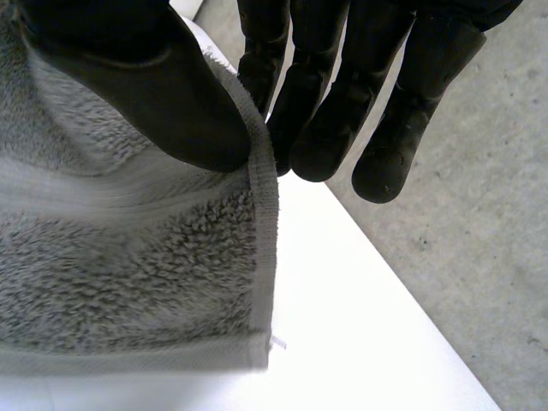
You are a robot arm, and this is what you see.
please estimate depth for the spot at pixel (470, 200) approximately 21.1in
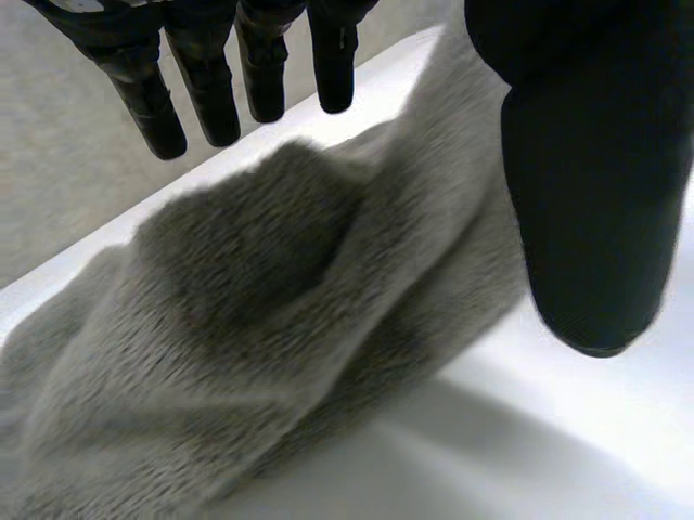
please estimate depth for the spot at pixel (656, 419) approximately 9.7in
